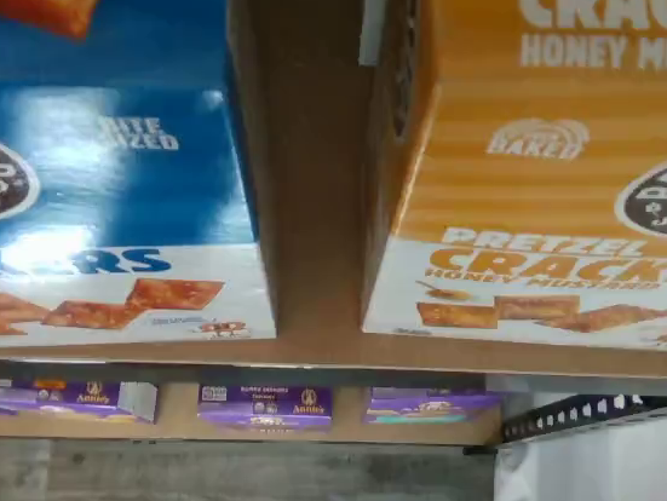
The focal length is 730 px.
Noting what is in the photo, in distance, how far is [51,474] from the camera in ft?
3.207

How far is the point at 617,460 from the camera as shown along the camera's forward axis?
0.920 meters

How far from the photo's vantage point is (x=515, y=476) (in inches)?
36.43

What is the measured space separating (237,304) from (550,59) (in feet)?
0.521

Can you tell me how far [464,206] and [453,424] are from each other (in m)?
0.823

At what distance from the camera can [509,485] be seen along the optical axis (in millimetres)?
931

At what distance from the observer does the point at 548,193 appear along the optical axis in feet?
0.503

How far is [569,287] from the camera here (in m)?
0.221

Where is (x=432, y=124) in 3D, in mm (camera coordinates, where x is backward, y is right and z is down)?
(-127, 17, -22)

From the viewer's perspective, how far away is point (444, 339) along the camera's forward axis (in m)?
0.313

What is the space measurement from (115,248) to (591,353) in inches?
8.36

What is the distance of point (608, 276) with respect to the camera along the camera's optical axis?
209 mm

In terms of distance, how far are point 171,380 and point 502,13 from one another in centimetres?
28.9

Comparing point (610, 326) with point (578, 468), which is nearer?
point (610, 326)

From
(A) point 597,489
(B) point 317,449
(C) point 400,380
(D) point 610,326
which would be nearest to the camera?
(D) point 610,326

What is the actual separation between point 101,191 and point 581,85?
3.81 inches

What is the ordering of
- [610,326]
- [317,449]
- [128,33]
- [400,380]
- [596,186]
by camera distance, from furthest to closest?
[317,449] > [400,380] > [610,326] > [596,186] > [128,33]

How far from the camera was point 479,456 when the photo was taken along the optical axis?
3.267 ft

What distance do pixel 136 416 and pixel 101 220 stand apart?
728 millimetres

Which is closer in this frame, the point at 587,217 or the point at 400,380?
the point at 587,217

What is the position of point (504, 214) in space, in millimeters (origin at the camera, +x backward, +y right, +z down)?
(-166, 39, -8)

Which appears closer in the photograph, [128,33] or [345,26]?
[128,33]

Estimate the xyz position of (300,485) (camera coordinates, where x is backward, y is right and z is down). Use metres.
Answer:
(-0.980, -0.044, 0.315)
